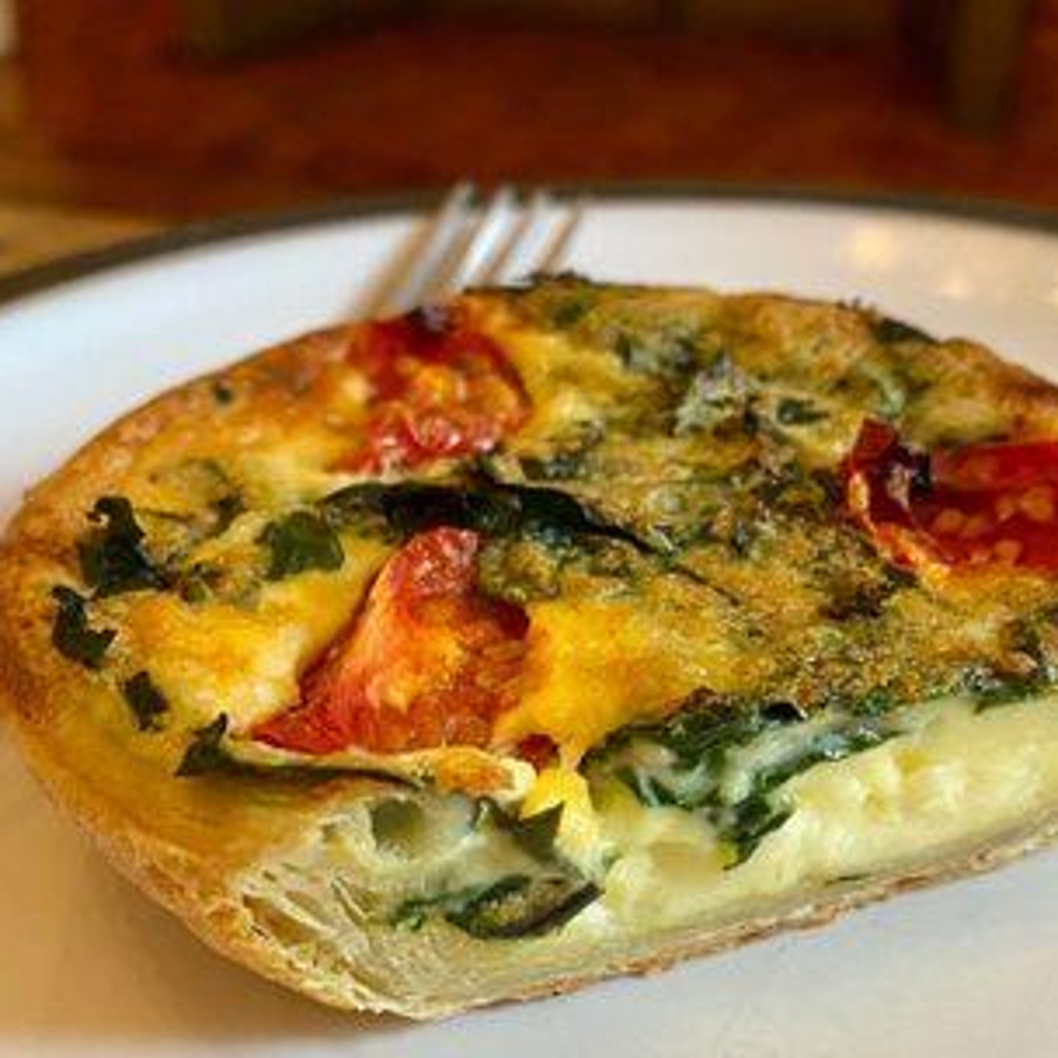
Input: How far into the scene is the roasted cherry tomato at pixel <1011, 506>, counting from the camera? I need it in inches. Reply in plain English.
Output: The camera sees the roasted cherry tomato at pixel <1011, 506> at a depth of 10.8 inches.
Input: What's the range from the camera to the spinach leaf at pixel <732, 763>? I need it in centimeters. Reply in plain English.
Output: Seen from the camera, the spinach leaf at pixel <732, 763> lies at a depth of 24.5 centimeters.
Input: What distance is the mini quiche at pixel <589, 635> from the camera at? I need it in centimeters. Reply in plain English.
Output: The range from the camera to the mini quiche at pixel <589, 635> is 25.1 centimeters.
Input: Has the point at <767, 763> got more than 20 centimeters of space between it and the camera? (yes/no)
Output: Yes.
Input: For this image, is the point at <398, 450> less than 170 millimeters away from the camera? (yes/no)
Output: No.
